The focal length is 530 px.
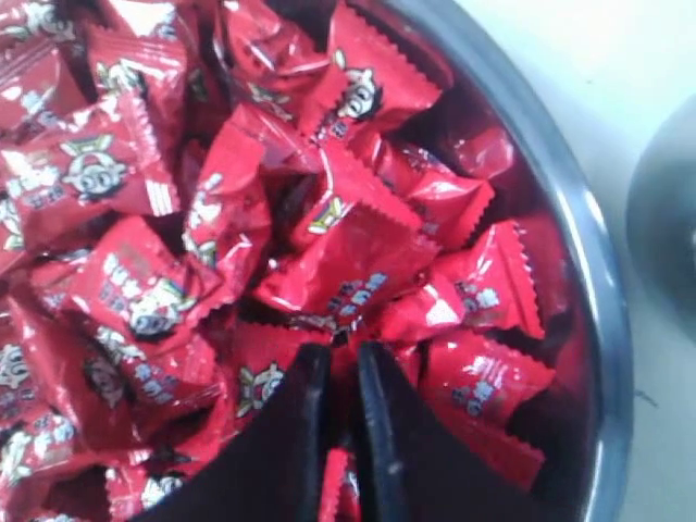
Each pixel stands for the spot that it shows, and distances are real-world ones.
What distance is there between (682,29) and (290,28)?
101 millimetres

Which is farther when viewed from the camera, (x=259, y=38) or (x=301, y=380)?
(x=259, y=38)

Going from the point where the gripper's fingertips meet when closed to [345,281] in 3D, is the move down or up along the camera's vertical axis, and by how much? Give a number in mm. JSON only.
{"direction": "up", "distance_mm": 22}

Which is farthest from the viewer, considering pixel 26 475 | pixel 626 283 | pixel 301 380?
pixel 626 283

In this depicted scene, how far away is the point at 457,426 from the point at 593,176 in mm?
75

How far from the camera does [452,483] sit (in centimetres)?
6.7

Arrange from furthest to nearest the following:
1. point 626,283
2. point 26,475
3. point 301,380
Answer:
point 626,283 → point 26,475 → point 301,380

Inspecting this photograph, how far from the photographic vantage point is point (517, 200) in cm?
12.3

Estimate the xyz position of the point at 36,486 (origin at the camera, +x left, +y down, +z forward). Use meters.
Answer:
(0.074, 0.060, 0.130)

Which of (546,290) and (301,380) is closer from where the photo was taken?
(301,380)

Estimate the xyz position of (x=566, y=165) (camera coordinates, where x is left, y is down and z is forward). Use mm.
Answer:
(-45, -15, 110)

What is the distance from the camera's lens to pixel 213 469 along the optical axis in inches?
2.76

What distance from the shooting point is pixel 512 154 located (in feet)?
0.377

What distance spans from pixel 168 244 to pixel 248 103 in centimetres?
4.1

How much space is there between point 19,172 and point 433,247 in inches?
3.82

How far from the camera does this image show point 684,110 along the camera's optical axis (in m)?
0.122

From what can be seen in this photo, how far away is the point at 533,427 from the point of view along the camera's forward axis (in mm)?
133

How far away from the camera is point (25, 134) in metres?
0.135

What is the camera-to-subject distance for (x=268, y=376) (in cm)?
12.7

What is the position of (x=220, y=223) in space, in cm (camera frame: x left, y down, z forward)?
(2.8, -0.3, 12.0)

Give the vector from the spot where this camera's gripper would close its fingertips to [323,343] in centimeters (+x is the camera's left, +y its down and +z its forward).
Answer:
(0.5, -0.7, 0.8)

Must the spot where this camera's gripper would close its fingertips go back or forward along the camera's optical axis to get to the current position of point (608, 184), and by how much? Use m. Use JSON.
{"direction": "forward", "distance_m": 0.025}

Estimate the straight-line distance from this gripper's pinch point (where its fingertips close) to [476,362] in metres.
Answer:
0.036

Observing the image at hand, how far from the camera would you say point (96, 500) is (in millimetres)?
142

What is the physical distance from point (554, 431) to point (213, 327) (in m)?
0.083

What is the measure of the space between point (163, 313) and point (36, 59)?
0.069 metres
